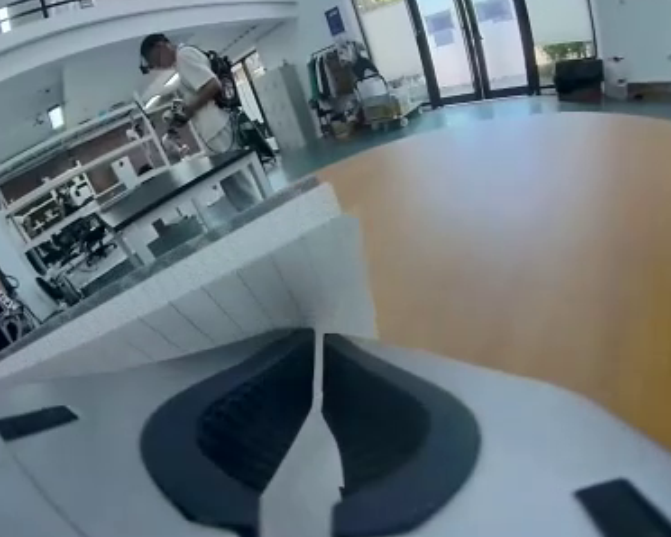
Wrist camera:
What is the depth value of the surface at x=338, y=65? About 340.9 cm
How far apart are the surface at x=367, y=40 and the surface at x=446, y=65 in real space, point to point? About 137.4 cm
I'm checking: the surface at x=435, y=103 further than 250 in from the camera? No
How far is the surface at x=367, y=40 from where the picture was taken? About 335.2 cm
